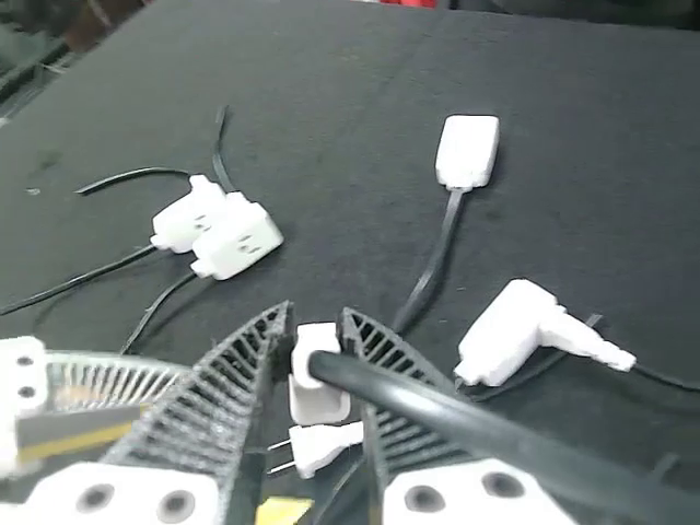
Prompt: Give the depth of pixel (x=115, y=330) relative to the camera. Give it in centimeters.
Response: 33.9 centimeters

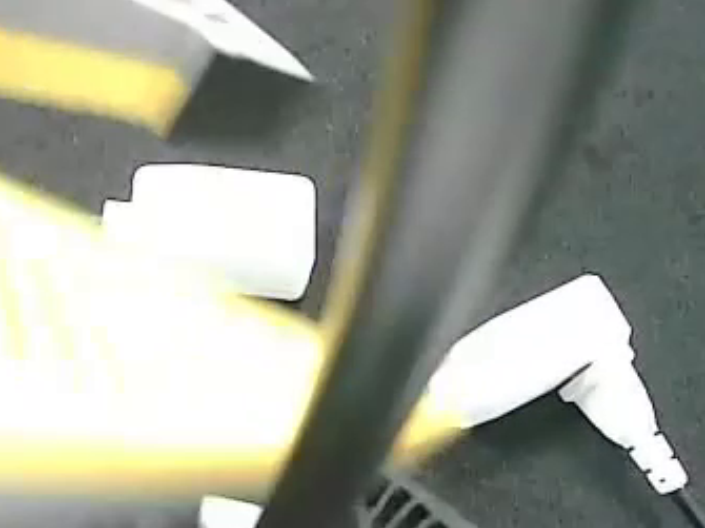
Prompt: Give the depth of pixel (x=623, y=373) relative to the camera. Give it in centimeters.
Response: 26.5 centimeters

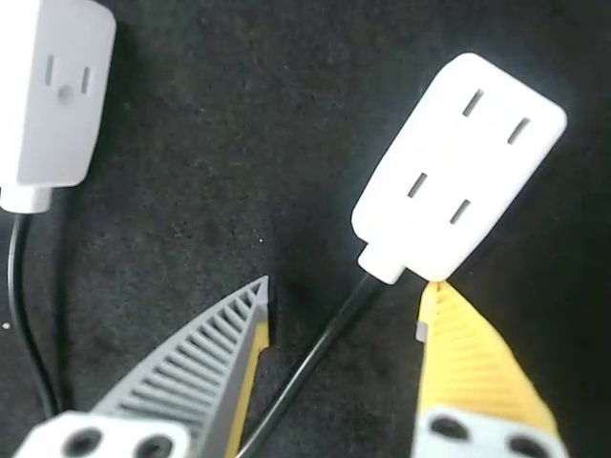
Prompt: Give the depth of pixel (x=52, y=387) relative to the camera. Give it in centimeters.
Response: 14.2 centimeters

